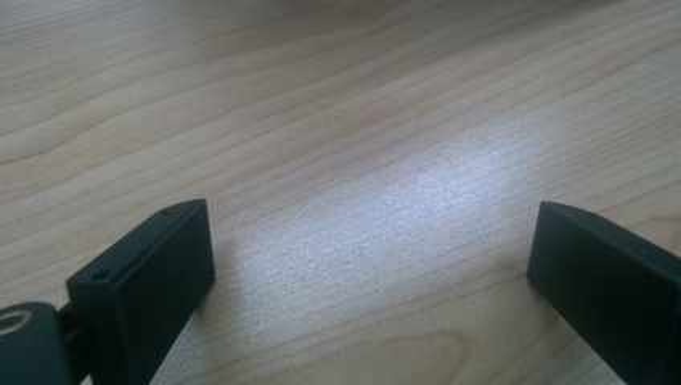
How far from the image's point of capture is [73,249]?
5.27 inches

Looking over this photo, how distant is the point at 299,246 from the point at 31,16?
0.709ft

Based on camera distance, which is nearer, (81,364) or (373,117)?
(81,364)

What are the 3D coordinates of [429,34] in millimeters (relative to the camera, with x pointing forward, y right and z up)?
(185, 48, 85)

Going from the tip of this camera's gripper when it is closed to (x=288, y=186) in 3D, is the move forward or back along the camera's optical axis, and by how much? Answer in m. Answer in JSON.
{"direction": "forward", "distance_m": 0.029}

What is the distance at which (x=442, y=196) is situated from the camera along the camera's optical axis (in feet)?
0.46

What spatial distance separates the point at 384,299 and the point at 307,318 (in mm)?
28

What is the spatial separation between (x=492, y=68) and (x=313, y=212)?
115 mm

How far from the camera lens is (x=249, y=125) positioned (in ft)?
0.52

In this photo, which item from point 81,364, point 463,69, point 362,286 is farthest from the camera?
point 463,69

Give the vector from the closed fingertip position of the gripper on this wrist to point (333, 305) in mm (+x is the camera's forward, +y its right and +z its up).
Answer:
(9, -12, -32)

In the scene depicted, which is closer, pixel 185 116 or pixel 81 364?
pixel 81 364

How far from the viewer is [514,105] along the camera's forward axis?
6.32 inches

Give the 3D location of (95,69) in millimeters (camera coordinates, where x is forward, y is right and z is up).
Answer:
(178, -126, 63)

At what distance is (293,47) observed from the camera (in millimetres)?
183

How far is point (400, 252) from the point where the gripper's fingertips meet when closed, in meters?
0.03

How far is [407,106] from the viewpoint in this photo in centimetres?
16.2

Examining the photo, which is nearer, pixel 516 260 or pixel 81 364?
pixel 81 364

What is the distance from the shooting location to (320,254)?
0.13 metres

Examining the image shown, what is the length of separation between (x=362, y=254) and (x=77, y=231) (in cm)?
11.2

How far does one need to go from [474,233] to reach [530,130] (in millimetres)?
58

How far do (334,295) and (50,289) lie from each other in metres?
0.11

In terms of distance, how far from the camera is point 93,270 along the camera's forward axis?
6.4cm

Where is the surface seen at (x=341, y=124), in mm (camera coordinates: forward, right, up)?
(157, 0, 31)

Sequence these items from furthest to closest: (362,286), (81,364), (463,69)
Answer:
(463,69) > (362,286) > (81,364)

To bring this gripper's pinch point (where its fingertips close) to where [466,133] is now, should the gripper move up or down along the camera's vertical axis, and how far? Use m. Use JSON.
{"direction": "up", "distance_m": 0.034}

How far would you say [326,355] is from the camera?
0.378ft
